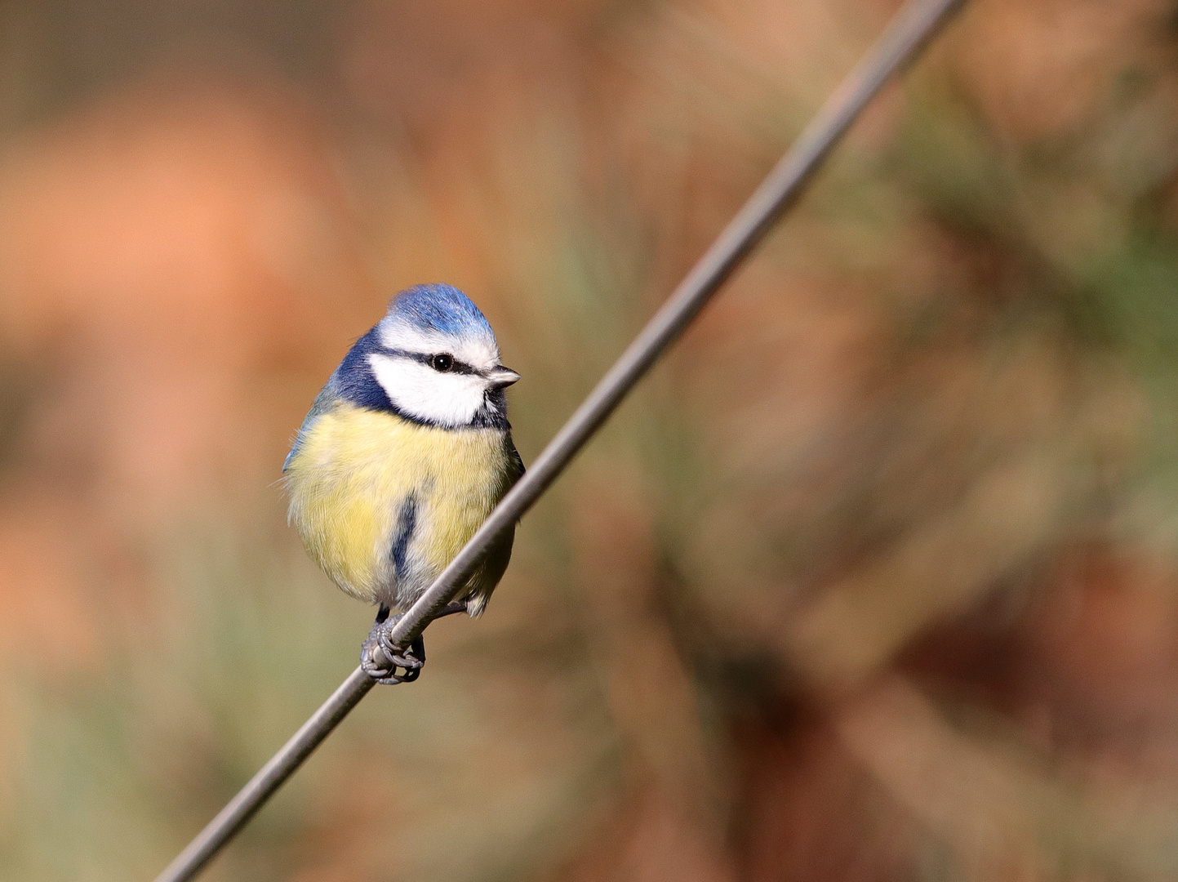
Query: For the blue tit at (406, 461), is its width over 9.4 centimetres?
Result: Nope
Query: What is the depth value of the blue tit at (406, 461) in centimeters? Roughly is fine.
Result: About 35 centimetres
